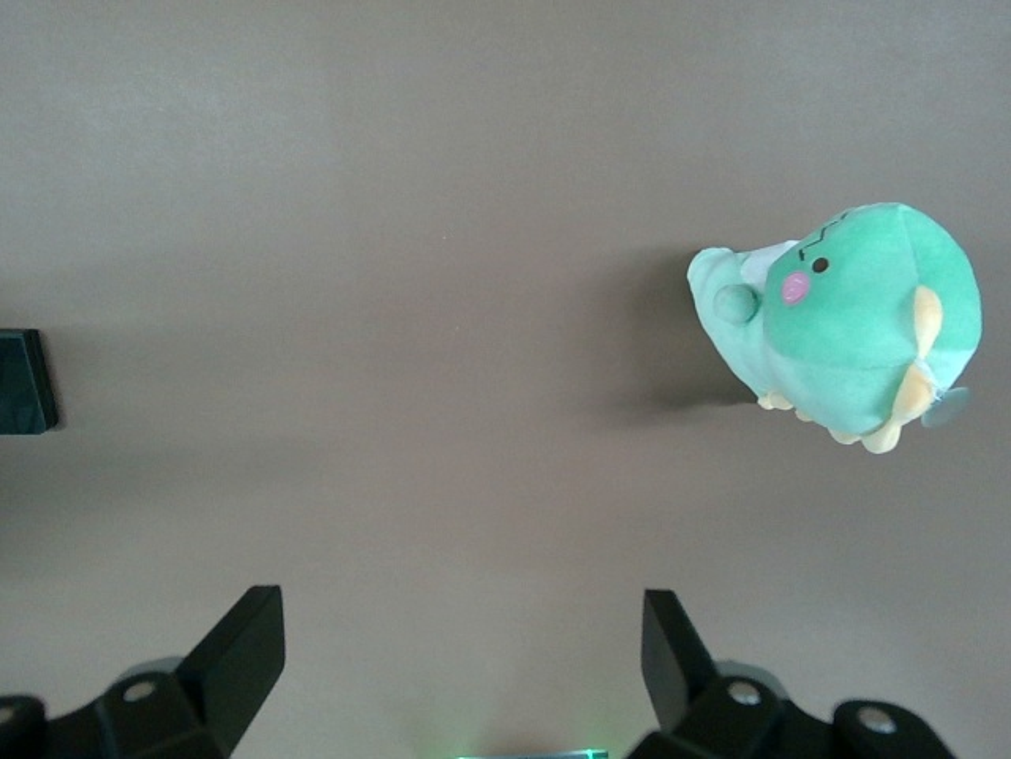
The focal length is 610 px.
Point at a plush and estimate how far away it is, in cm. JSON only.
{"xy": [847, 324], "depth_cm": 30.7}
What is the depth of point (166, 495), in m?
0.520
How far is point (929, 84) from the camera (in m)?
0.426
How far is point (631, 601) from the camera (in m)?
0.562
